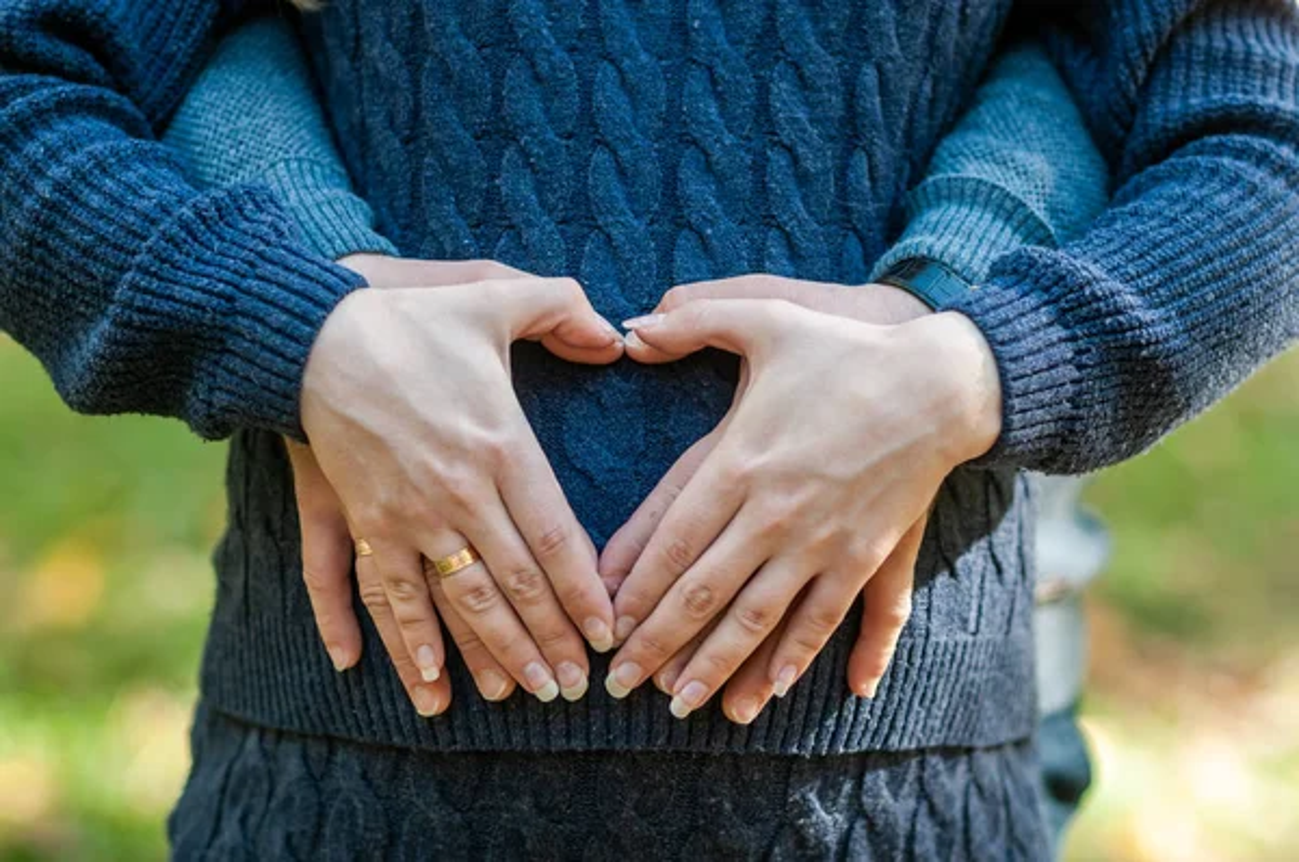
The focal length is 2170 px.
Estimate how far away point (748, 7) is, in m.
0.924
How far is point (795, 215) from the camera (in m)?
0.921
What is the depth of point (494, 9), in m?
0.922
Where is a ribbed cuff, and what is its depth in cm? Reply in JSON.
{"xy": [234, 308], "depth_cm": 85.7}
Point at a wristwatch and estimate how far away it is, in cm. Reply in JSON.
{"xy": [925, 280], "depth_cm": 90.2}
